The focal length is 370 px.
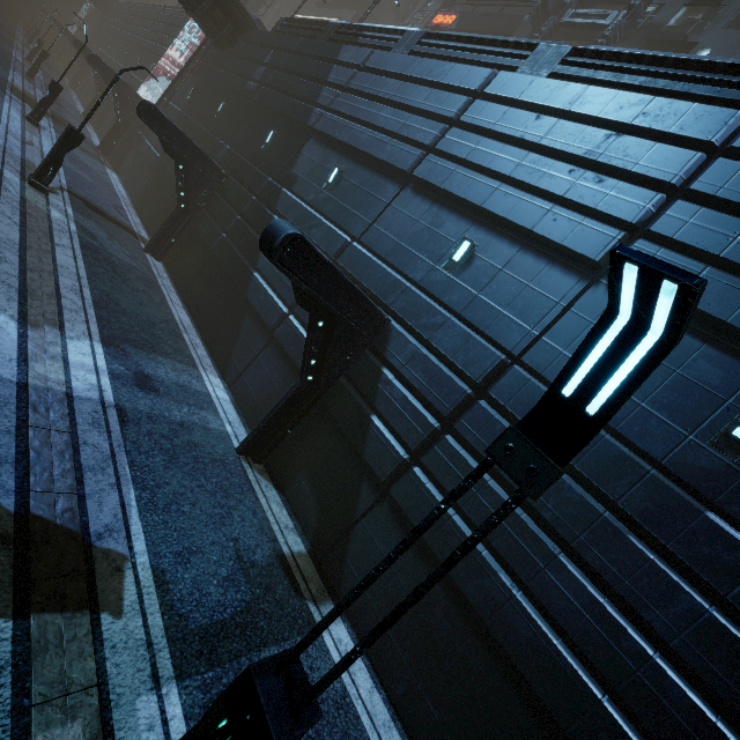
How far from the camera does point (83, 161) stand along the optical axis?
2106cm

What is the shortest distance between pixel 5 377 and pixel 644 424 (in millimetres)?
10378

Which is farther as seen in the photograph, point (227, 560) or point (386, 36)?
point (386, 36)

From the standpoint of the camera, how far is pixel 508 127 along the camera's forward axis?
30.1 feet

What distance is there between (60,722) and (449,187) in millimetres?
11114

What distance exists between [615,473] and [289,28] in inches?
983

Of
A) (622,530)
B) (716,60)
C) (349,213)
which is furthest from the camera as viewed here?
(349,213)

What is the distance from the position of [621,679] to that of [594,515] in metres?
2.06

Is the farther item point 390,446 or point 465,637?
point 390,446

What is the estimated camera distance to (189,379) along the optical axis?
33.6 ft

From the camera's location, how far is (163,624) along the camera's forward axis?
15.7 feet

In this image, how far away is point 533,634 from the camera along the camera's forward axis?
562cm

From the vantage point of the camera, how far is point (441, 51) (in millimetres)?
12250

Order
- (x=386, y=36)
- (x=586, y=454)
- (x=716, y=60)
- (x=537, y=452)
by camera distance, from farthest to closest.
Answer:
(x=386, y=36) > (x=716, y=60) > (x=586, y=454) > (x=537, y=452)

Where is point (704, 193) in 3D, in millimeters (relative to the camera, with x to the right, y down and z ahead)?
(5863, -3088, 6480)

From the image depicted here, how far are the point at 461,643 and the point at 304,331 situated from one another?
7.88 metres

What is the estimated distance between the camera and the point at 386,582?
7.18 meters

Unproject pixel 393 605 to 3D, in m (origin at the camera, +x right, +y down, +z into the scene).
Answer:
(0.45, 4.43, 6.97)

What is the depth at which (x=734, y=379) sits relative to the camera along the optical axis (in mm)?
5602

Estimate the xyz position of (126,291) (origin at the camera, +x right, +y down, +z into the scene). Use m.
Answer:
(-7.72, -2.48, 11.74)

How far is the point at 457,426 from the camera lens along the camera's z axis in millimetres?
7289

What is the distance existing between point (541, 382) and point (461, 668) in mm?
5147

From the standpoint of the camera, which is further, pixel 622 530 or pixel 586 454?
pixel 586 454
